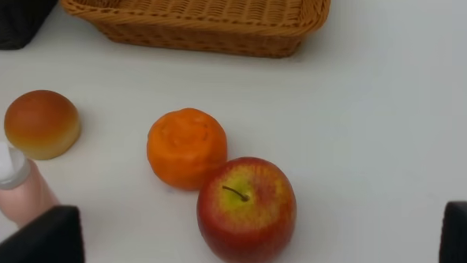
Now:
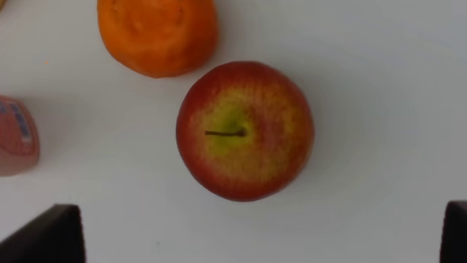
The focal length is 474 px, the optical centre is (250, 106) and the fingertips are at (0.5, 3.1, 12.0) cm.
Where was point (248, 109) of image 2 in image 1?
[251, 180]
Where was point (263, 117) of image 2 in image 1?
[261, 184]
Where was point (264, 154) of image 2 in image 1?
[262, 207]
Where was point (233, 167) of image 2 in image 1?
[239, 216]
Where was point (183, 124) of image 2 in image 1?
[204, 191]
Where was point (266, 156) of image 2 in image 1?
[263, 209]
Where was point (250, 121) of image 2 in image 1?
[252, 189]
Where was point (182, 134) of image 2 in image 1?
[203, 199]
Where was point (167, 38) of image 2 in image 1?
[195, 149]
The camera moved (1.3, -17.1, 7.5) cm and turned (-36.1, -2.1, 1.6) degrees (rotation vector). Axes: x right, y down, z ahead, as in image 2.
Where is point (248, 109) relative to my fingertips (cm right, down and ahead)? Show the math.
Same point in image 1: (251, 180)
Lens distortion: small
Without the rotation = (251, 180) rotated by (36.1, 2.1, -1.6) degrees = (268, -138)
Shift in y = -138 − 109 = -247 px
Pixels from centre = -138 − 106 = -244 px
Depth = (focal length × move down − pixels from centre × move ahead) ÷ shift = (474 × (-17.1) − (-244) × 7.5) ÷ (-247) = (-8105.4 − (-1830)) ÷ (-247) = -6275.4 ÷ (-247) = 25.4 cm
Right of the camera = (x − centre x) × depth ÷ focal length = (248 − 250) × 25.4 ÷ 474 = -0.1 cm
Down from the camera = (y − centre y) × depth ÷ focal length = (109 − 106) × 25.4 ÷ 474 = 0.2 cm
Offset = (right, down, depth) − fingertips = (-0.1, 0.2, 25.4) − (0.5, 3.1, 12.0) = (-0.6, -2.9, 13.4) cm
Between the fingers? no
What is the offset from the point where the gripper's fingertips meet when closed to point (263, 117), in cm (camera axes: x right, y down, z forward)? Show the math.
Same point in image 1: (261, 184)
Lens distortion: small
Without the rotation = (261, 184) rotated by (36.1, 2.1, -1.6) degrees = (279, -134)
Shift in y = -134 − 117 = -251 px
Pixels from centre = -134 − 106 = -240 px
Depth = (focal length × move down − pixels from centre × move ahead) ÷ shift = (474 × (-17.1) − (-240) × 7.5) ÷ (-251) = (-8105.4 − (-1800)) ÷ (-251) = -6305.4 ÷ (-251) = 25.1 cm
Right of the camera = (x − centre x) × depth ÷ focal length = (263 − 250) × 25.1 ÷ 474 = 0.7 cm
Down from the camera = (y − centre y) × depth ÷ focal length = (117 − 106) × 25.1 ÷ 474 = 0.6 cm
Offset = (right, down, depth) − fingertips = (0.7, 0.6, 25.1) − (0.5, 3.1, 12.0) = (0.2, -2.5, 13.1) cm
Between the fingers? no
